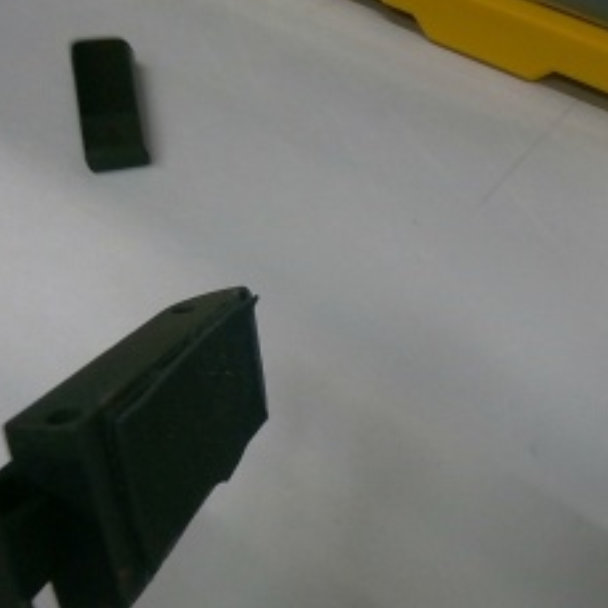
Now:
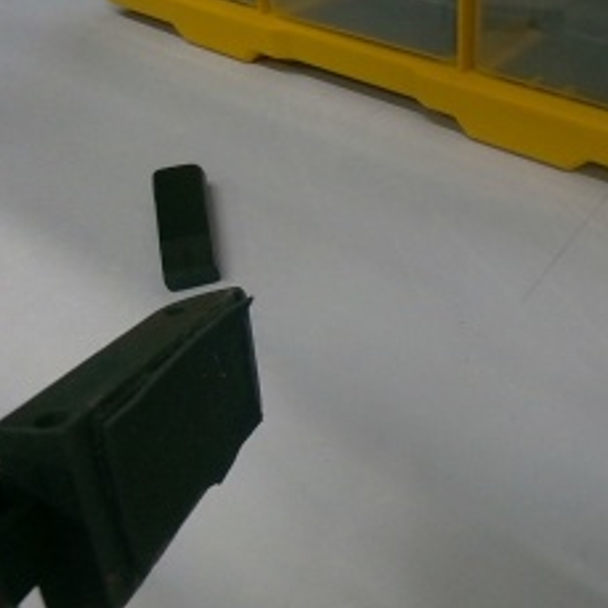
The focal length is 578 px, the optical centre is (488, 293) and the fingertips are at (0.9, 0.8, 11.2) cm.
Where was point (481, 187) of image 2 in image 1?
[440, 90]
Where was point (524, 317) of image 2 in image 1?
[480, 222]
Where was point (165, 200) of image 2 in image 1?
[86, 74]
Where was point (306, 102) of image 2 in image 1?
out of view
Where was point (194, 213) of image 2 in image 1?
[120, 90]
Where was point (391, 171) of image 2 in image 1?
[343, 66]
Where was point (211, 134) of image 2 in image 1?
[141, 11]
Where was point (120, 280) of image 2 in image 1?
[36, 158]
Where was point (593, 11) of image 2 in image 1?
out of view
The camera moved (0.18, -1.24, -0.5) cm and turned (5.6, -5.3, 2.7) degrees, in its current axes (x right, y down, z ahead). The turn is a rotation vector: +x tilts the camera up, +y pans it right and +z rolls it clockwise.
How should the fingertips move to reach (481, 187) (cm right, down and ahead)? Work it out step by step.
In image 1: (440, 90)
Lens distortion: small
Corrected for the turn = (440, 90) rotated by (-5.6, 5.3, -2.7) degrees = (486, 153)
Parallax in y = 153 - 187 = -34 px
Pixels from centre = 153 - 293 = -140 px
Depth = (focal length * move down - pixels from centre * move ahead) / parallax = (578 * (-1.24) - (-140) * (-0.5)) / (-34) = (-716.72 - 70) / (-34) = -786.72 / (-34) = 23.1 cm
Right of the camera = (x - centre x) * depth / focal length = (481 - 488) * 23.1 / 578 = -0.3 cm
Down from the camera = (y - centre y) * depth / focal length = (187 - 293) * 23.1 / 578 = -4.2 cm
Offset = (right, down, depth) - fingertips = (-0.3, -4.2, 23.1) - (0.9, 0.8, 11.2) = (-1.2, -5.0, 11.9) cm
Would closing now pinch that exact spot? no
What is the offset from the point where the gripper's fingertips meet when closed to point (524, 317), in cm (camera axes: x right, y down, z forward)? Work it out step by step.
In image 1: (480, 222)
Lens distortion: small
Corrected for the turn = (480, 222) rotated by (-5.6, 5.3, -2.7) degrees = (531, 278)
Parallax in y = 278 - 317 = -39 px
Pixels from centre = 278 - 293 = -15 px
Depth = (focal length * move down - pixels from centre * move ahead) / parallax = (578 * (-1.24) - (-15) * (-0.5)) / (-39) = (-716.72 - 7.5) / (-39) = -724.22 / (-39) = 18.6 cm
Right of the camera = (x - centre x) * depth / focal length = (524 - 488) * 18.6 / 578 = 1.2 cm
Down from the camera = (y - centre y) * depth / focal length = (317 - 293) * 18.6 / 578 = 0.8 cm
Offset = (right, down, depth) - fingertips = (1.2, 0.8, 18.6) - (0.9, 0.8, 11.2) = (0.3, 0.0, 7.4) cm
Would closing now pinch that exact spot? no
